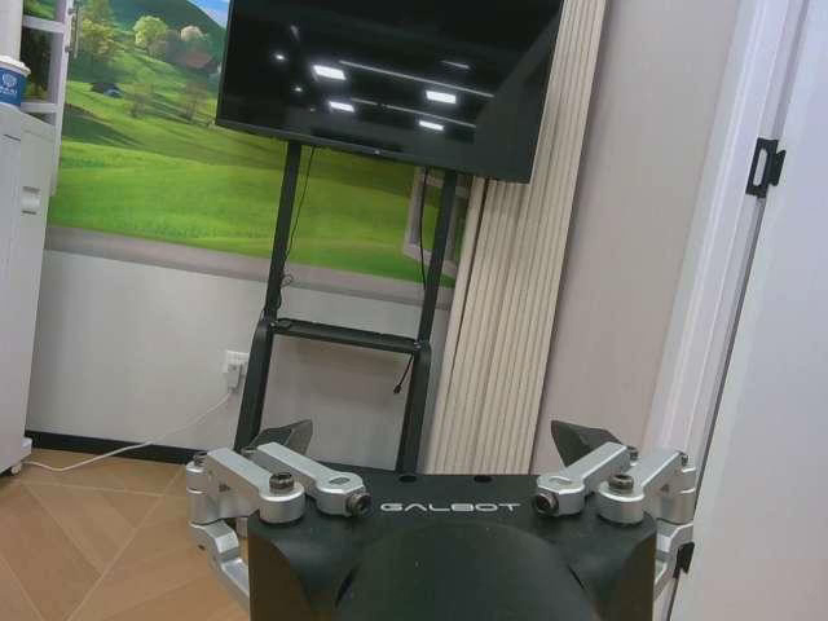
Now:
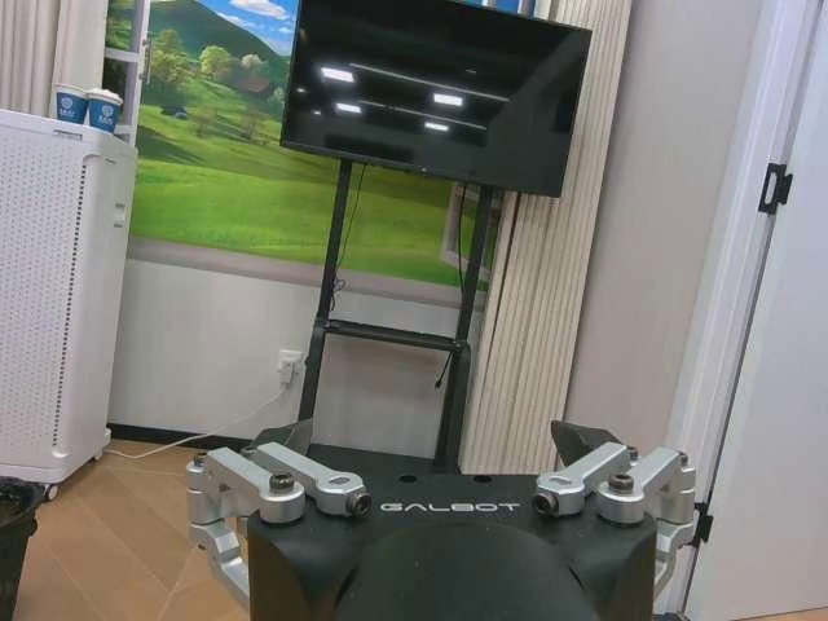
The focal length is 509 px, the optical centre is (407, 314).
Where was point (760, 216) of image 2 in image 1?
[747, 199]
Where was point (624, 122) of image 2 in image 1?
[601, 102]
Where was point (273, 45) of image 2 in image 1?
[214, 16]
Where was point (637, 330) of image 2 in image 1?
[613, 330]
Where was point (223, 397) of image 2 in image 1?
[162, 403]
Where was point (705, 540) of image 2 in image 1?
[686, 570]
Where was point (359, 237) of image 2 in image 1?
[311, 228]
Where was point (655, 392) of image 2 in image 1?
[631, 400]
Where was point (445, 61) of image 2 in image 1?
[400, 31]
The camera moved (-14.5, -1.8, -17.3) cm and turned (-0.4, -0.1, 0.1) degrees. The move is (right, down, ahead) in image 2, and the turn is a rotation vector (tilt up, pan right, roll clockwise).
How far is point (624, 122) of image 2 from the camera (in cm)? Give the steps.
In image 1: (601, 102)
Lens distortion: small
With the camera's turn undone = (601, 102) rotated by (0.4, 0.1, -0.1) degrees = (602, 97)
Parallax in y = 97 - 122 = -25 px
Pixels from centre = 97 - 314 = -217 px
Depth = (focal length × move down - pixels from centre × move ahead) / parallax = (509 × (-1.8) - (-217) × (-17.3)) / (-25) = (-916.2 - 3754.1) / (-25) = -4670.3 / (-25) = 186.8 cm
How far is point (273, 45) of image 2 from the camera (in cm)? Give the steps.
In image 1: (214, 16)
Lens distortion: small
With the camera's turn undone = (214, 16) rotated by (0.4, 0.1, -0.1) degrees = (214, 12)
Parallax in x = 214 - 273 = -59 px
Pixels from centre = 214 - 407 = -193 px
Depth = (focal length × move right - pixels from centre × move ahead) / parallax = (509 × (-14.5) - (-193) × (-17.3)) / (-59) = (-7380.5 - 3338.9) / (-59) = -10719.4 / (-59) = 181.7 cm
